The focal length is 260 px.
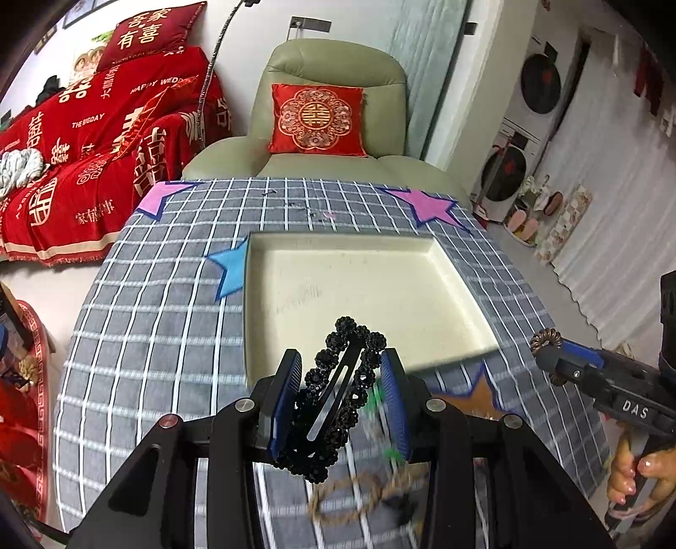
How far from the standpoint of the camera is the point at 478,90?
832mm

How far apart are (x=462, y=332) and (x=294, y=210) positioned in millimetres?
329

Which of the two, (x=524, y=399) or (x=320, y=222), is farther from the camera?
(x=320, y=222)

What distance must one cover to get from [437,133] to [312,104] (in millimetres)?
705

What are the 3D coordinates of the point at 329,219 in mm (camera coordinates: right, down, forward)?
(-20, -119, 435)

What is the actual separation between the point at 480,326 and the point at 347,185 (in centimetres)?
40.3

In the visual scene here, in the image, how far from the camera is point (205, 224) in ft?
1.20

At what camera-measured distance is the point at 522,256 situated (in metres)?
1.73

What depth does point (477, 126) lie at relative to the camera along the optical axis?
3.281 feet

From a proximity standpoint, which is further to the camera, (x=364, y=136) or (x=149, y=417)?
(x=364, y=136)

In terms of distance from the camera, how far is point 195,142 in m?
0.77

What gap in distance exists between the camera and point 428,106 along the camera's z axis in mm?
1071

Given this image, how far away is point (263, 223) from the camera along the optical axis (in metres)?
0.39

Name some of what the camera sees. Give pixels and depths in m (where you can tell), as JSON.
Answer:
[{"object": "black beaded hair clip", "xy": [338, 393], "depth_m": 0.106}, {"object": "grey checked table", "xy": [161, 321], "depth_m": 0.242}, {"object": "green bangle", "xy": [373, 398]}, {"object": "braided rope bracelet", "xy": [351, 498]}, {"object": "cream tray", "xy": [363, 287], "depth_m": 0.335}, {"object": "green armchair", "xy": [334, 127], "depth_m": 0.931}]

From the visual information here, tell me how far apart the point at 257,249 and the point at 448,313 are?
27.4 cm

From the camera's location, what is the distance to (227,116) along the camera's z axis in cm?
116.3

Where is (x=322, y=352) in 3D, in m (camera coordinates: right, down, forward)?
(-0.009, 0.029, 0.118)

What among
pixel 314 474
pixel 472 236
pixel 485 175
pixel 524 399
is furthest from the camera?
pixel 485 175
